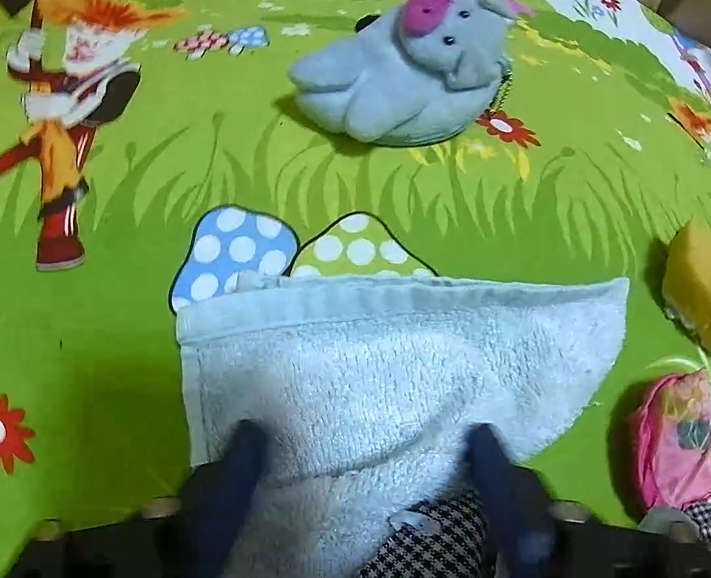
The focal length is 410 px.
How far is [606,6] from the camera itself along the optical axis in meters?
0.380

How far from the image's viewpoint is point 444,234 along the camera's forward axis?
0.562 feet

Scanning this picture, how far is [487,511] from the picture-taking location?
0.083m

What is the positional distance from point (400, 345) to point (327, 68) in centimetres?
13.3

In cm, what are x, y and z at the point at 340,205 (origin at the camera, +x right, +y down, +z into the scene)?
(-0.6, -3.5, 17.0)

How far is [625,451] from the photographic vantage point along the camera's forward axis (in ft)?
0.446

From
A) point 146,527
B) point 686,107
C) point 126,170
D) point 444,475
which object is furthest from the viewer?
point 686,107

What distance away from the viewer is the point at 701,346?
0.169 meters

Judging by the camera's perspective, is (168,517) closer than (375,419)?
Yes

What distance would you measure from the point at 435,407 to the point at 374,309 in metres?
0.037

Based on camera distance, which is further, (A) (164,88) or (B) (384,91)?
(A) (164,88)

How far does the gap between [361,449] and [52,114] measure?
0.247 metres

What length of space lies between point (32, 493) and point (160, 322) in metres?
0.083

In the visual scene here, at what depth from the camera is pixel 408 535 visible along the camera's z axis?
9.9cm

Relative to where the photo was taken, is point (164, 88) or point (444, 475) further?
point (164, 88)

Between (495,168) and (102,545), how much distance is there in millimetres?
217

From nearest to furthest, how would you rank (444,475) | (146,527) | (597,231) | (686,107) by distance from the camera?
(146,527) → (444,475) → (597,231) → (686,107)

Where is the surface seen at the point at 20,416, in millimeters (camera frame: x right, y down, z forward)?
(-125, 44, 109)

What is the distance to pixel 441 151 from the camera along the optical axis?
196mm

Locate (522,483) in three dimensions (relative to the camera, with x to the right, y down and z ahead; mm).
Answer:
(39, 45, 82)

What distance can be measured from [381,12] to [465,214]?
0.214 meters

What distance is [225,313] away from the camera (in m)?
0.125

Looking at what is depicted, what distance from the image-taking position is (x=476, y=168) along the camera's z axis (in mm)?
195
